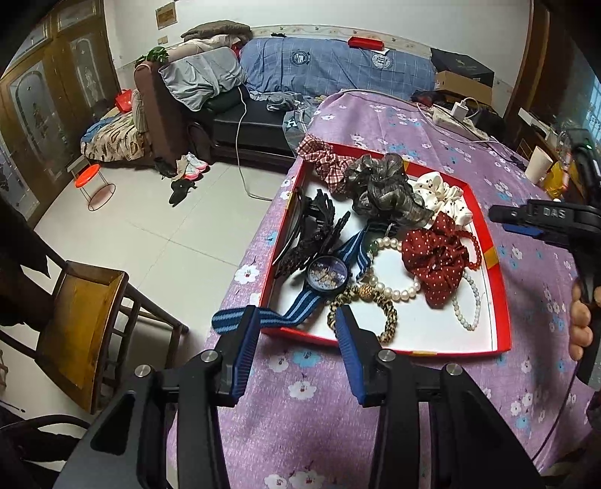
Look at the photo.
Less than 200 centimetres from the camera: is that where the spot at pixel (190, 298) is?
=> yes
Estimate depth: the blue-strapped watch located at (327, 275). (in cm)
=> I'd say 20.2 centimetres.
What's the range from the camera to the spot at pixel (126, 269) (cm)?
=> I'd estimate 107.2 centimetres.
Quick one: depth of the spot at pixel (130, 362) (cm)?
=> That's 78.1 centimetres.
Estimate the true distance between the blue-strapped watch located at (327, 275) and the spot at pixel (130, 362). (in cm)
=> 111.9 centimetres or so.
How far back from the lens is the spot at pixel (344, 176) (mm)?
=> That's 233 millimetres.
